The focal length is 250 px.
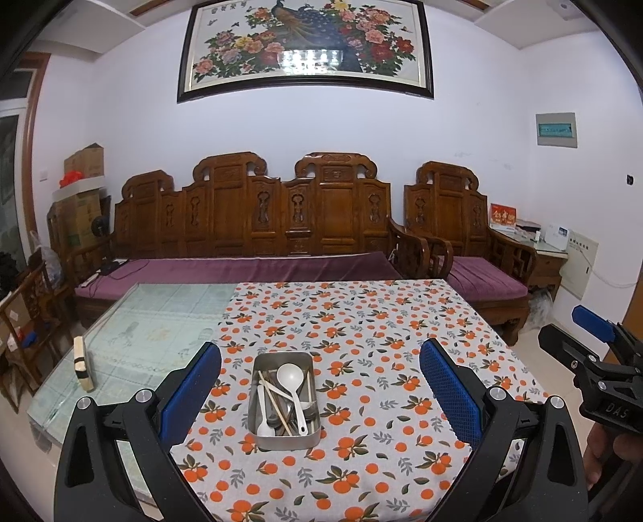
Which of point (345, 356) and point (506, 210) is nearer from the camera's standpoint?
point (345, 356)

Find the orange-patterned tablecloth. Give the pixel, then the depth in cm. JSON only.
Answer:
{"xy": [362, 329], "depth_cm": 67.0}

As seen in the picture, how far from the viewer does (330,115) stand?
4.453ft

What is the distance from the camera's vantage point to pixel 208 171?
4.736 feet

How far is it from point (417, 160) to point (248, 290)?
1382 mm

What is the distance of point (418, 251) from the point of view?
1075 mm

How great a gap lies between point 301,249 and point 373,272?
49.3 centimetres

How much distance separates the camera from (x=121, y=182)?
141.7 cm

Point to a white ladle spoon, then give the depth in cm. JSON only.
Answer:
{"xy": [292, 382], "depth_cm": 46.9}

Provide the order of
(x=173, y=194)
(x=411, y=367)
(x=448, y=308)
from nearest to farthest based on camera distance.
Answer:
(x=411, y=367), (x=448, y=308), (x=173, y=194)

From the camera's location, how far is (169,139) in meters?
1.342

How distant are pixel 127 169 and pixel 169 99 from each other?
64.1 cm

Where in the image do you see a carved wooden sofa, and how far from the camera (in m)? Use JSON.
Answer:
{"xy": [257, 241], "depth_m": 1.525}

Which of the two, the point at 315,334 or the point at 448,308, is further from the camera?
the point at 448,308

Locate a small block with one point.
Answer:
(82, 363)

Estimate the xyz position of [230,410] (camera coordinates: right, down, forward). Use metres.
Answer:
(-0.180, 0.272, 0.411)

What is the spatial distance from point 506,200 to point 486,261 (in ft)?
1.941

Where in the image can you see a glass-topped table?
(153, 321)

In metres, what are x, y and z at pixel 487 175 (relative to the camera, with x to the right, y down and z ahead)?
(1.270, -0.746, 1.467)

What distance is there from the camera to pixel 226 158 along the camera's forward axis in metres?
1.414

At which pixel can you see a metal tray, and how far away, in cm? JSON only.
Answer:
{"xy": [262, 439], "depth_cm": 32.0}

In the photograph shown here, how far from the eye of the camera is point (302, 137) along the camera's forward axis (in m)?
1.410

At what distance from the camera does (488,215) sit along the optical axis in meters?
1.534
